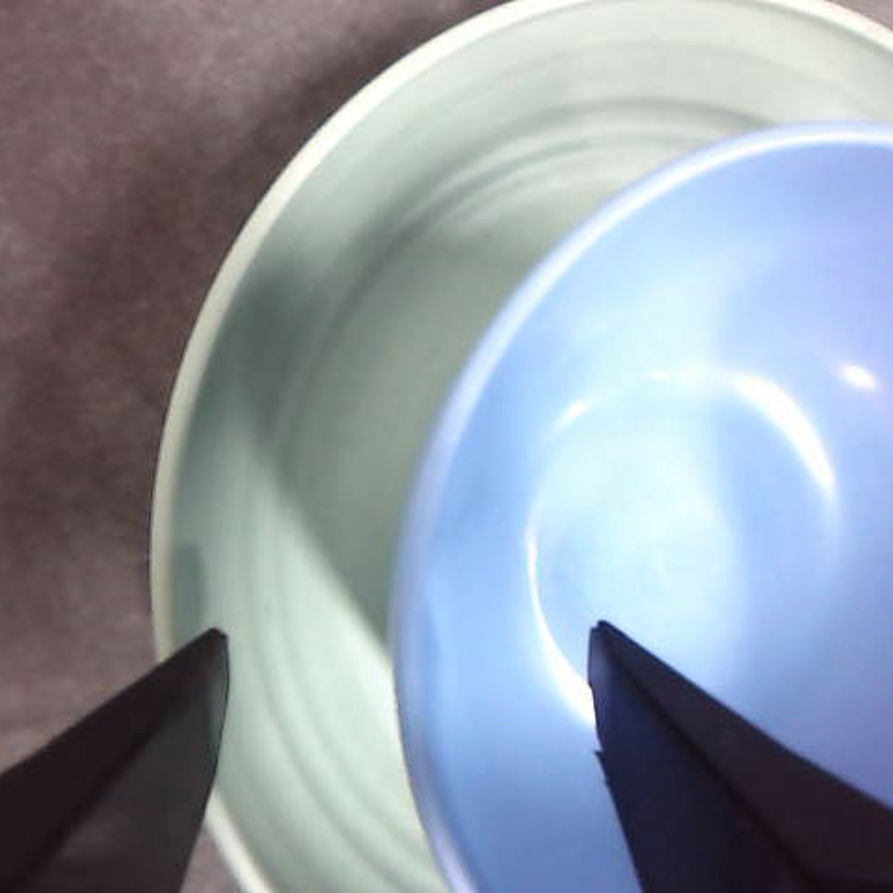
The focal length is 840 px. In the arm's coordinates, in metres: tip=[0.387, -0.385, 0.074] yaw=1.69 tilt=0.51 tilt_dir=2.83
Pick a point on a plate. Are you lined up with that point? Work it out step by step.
Plate: at (367, 274)
Where the gripper would land: (418, 650)
Error right in the picture ≈ -0.004 m
Error up in the picture ≈ 0.063 m
Picture right, in the arm's axes = (cos(yaw), sin(yaw)) = (cos(1.69), sin(1.69)) = (-0.119, 0.993)
Picture up, in the arm's axes = (-sin(yaw), cos(yaw)) = (-0.993, -0.119)
Move = error right · picture right + error up · picture up = -0.004 · (-0.119, 0.993) + 0.063 · (-0.993, -0.119) = (-0.062, -0.011) m
Target = tip + move = (0.387, -0.385) + (-0.062, -0.011) = (0.325, -0.396) m
Length of the move = √((-0.062)² + (-0.011)²) = 0.063 m
Lined up (within 0.02 m)? 0.063 ≥ 0.02, so no
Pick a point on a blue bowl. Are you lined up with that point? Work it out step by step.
Blue bowl: at (715, 441)
Where the gripper would land: (418, 650)
Error right in the picture ≈ 0.065 m
Error up in the picture ≈ 0.035 m
Picture right, in the arm's axes = (cos(yaw), sin(yaw)) = (cos(1.69), sin(1.69)) = (-0.119, 0.993)
Picture up, in the arm's axes = (-sin(yaw), cos(yaw)) = (-0.993, -0.119)
Move = error right · picture right + error up · picture up = 0.065 · (-0.119, 0.993) + 0.035 · (-0.993, -0.119) = (-0.042, 0.060) m
Target = tip + move = (0.387, -0.385) + (-0.042, 0.060) = (0.345, -0.325) m
Length of the move = √((-0.042)² + 0.060²) = 0.073 m
Lined up (within 0.02 m)? 0.073 ≥ 0.02, so no
